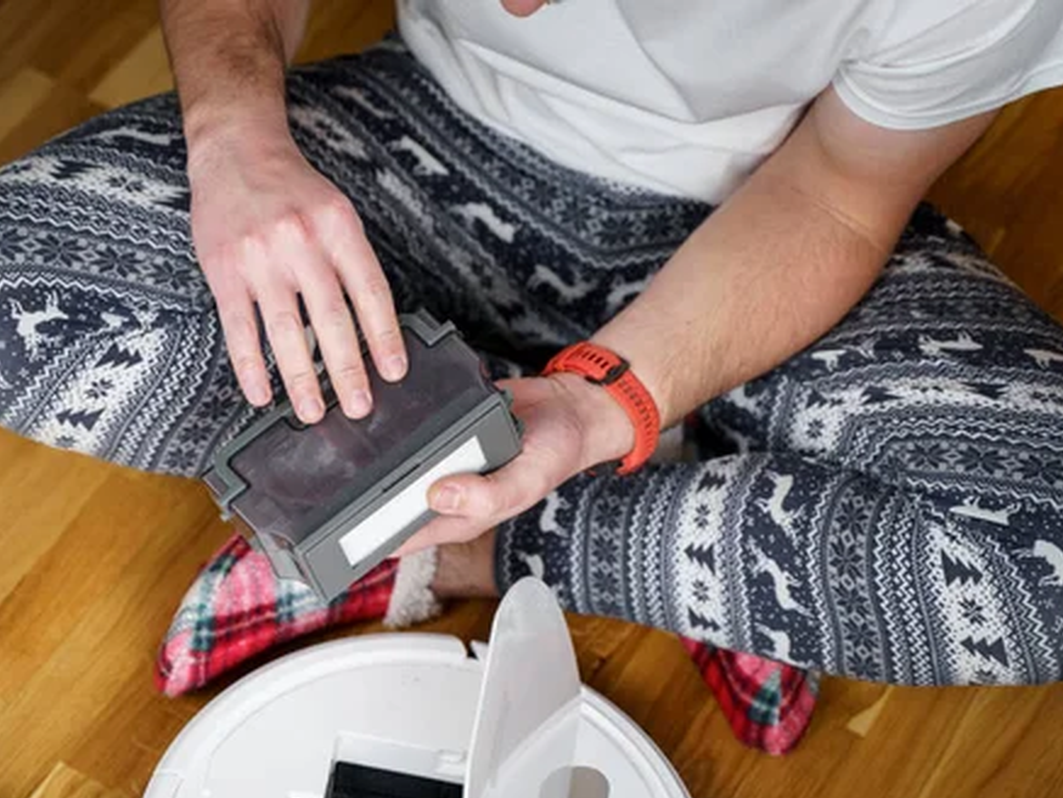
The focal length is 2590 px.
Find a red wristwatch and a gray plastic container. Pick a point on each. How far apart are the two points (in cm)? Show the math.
Red wristwatch: at (619, 390), depth ≈ 150.4 cm
Gray plastic container: at (363, 463), depth ≈ 138.7 cm
Difference in the image plane ≈ 15.2 cm
Depth difference = 150.4 - 138.7 = 11.7 cm
Straight-line distance = √(difference in the image plane² + depth difference²) = √(15.2² + 11.7²) = 19.2 cm
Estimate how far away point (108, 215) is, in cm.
151.7
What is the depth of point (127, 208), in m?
1.522
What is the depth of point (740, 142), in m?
1.580
